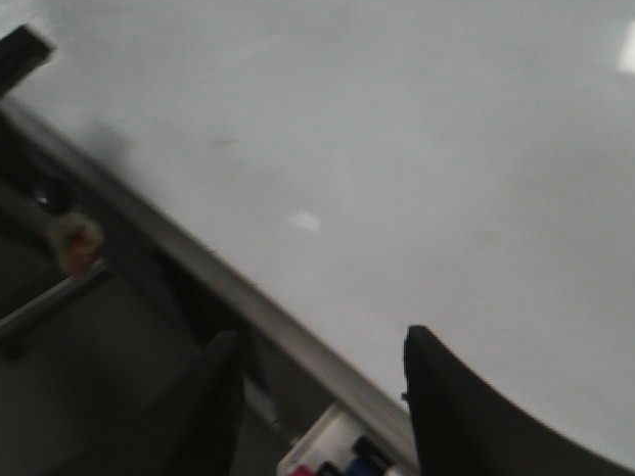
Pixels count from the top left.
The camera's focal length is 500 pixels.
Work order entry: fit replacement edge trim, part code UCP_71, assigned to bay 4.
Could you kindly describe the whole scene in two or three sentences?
A mostly bare, pale tabletop fills much of the view, with a small pale piece on it and a dark object at the upper left. Beyond its edge is a dim area with a blurry reddish-orange item, and at the bottom a whitish container holds some colourful things. Black gripper fingers reach in from below, and the photo is out of focus.
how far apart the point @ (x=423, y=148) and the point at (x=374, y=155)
About 0.027 m
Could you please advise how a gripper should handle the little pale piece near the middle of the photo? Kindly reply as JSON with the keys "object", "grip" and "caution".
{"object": "small pale piece", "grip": "approach slowly from above and pinch it gently between the fingertips", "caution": "the view is blurry, so confirm where it is before closing the fingers"}
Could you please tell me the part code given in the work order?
UCP_71
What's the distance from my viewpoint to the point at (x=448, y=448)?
About 0.085 m
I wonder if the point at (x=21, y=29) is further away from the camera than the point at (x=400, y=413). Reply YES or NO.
YES
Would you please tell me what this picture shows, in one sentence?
It is a blurry view past two dark gripper fingers of a broad white surface with a grey edge and a dark area beyond it.
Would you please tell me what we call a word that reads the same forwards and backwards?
A palindrome
